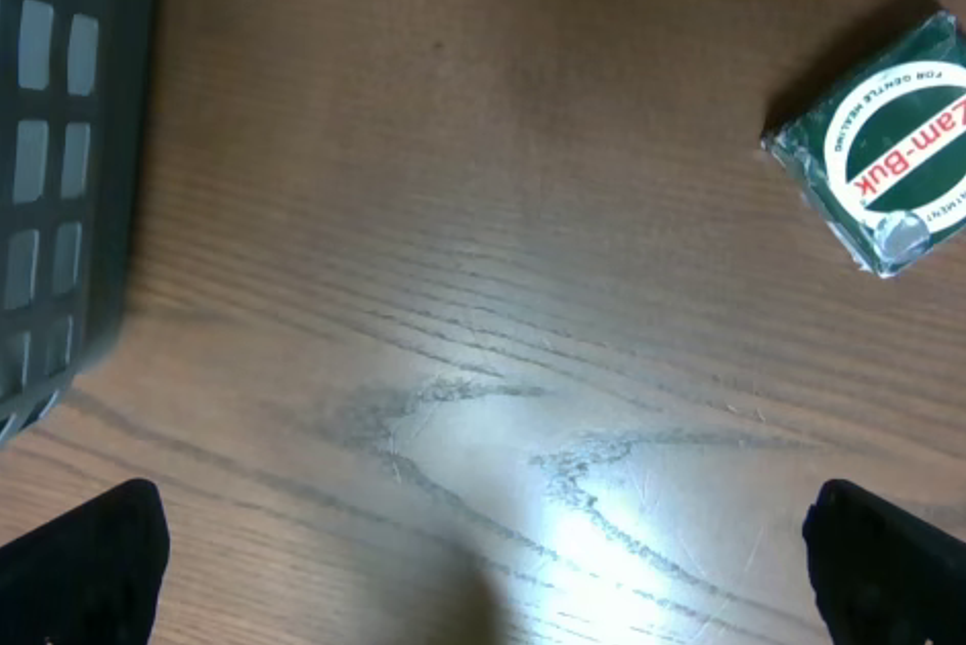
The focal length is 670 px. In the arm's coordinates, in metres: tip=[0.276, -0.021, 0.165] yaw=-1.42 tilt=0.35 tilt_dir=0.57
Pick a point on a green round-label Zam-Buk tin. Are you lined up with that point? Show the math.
Green round-label Zam-Buk tin: pixel (917, 144)
Where the gripper would land: (541, 309)
Offset right in the image ≈ 0.123 m
Offset up in the image ≈ 0.064 m
Image right, in the arm's axes = (cos(yaw), sin(yaw)) = (cos(-1.42), sin(-1.42)) = (0.150, -0.989)
Image up, in the arm's axes = (-sin(yaw), cos(yaw)) = (0.989, 0.150)
Move = offset right · image right + offset up · image up = 0.123 · (0.150, -0.989) + 0.064 · (0.989, 0.150) = (0.082, -0.112) m
Goal = tip + move = (0.276, -0.021) + (0.082, -0.112) = (0.358, -0.133) m
Distance to move = √(0.082² + (-0.112)²) = 0.139 m
Lined up (within 0.02 m)? 0.139 ≥ 0.02, so no
